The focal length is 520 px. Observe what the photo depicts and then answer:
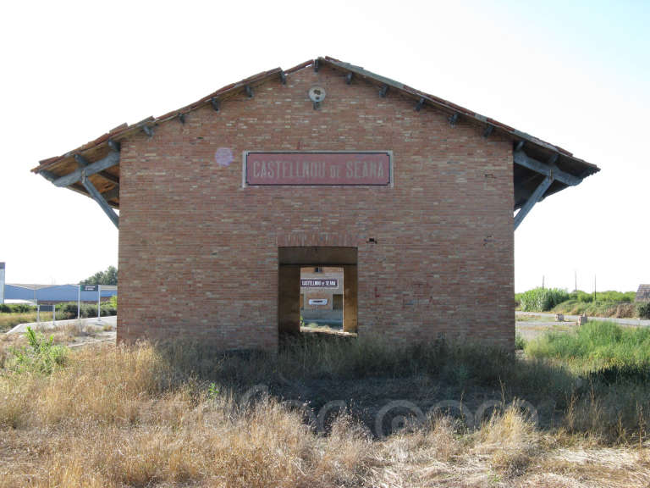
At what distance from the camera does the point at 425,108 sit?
11867 millimetres

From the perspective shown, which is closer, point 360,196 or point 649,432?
point 649,432

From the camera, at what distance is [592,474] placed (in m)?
5.38

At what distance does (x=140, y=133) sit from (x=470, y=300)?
27.4ft

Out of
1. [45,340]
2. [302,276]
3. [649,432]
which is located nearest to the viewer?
[649,432]

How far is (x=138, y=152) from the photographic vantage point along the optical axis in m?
11.9

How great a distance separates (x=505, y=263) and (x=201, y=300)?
6.83 metres

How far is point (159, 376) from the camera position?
27.4 ft

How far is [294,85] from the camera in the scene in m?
11.9

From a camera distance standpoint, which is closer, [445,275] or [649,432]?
[649,432]

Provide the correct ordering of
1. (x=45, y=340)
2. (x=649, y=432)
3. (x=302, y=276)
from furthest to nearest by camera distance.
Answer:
(x=302, y=276), (x=45, y=340), (x=649, y=432)

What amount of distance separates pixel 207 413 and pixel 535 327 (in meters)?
25.1

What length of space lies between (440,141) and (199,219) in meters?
5.76

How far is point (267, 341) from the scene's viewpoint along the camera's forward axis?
37.4ft

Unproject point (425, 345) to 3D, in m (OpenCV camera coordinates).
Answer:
(2.18, 2.20, 11.24)

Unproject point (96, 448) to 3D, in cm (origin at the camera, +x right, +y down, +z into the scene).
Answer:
(-240, 214, 541)

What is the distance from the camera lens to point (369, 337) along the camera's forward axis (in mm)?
11070

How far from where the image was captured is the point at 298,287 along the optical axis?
1853cm

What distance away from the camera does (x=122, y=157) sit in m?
11.8

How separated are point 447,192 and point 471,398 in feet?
16.9

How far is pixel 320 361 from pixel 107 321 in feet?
87.5

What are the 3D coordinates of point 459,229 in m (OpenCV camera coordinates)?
(3.01, -0.33, 11.59)
